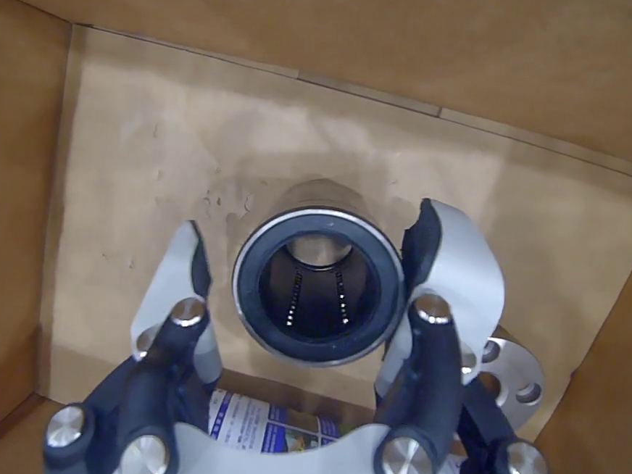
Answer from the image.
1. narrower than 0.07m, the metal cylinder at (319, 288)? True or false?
True.
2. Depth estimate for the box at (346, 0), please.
0.067m.
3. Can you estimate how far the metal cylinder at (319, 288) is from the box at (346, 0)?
0.092m.
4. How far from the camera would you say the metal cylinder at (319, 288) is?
0.128m.
